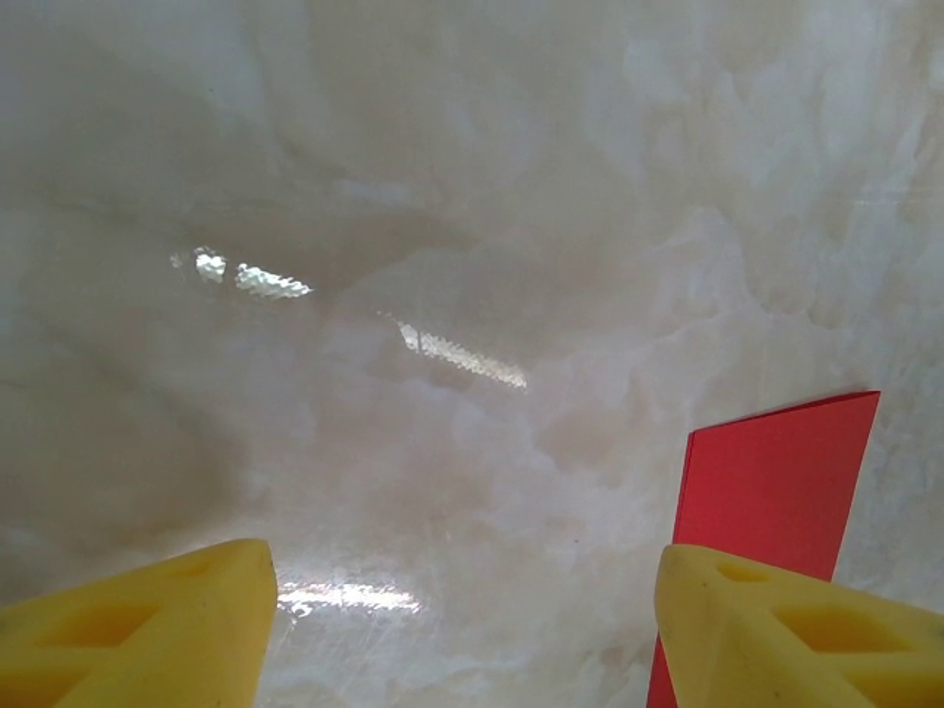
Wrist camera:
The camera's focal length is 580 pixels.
Give the distance from the end effector fingertips to the red paper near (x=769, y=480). Use centimeters. -> 13.9
